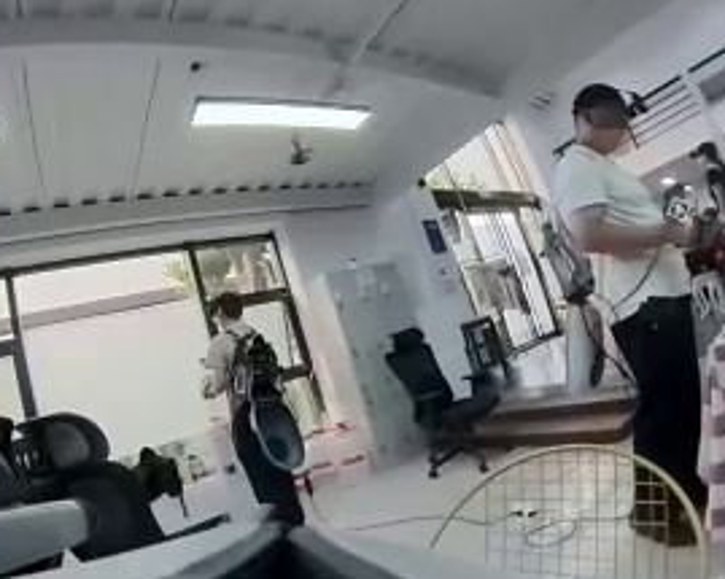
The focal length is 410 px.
Question: distance camera the spot at (44, 168)
Measure in meters.
Answer: ~2.40 meters

Question: distance camera the spot at (327, 149)
Measure in meters.
Answer: ~3.85 meters

Question: distance camera the spot at (74, 451)
Measure in meters.
Answer: ~0.83 meters

Question: distance camera the spot at (66, 181)
Measure in meters.
Answer: ~2.65 meters

Question: distance camera the spot at (319, 1)
Measure in meters.
Answer: ~2.13 meters

Question: distance camera the spot at (216, 79)
Measure in meters.
Answer: ~2.43 meters

Question: Tell me how far into the scene the spot at (429, 28) sits, measured from the camera. Measure in meters.
Answer: ~2.68 meters

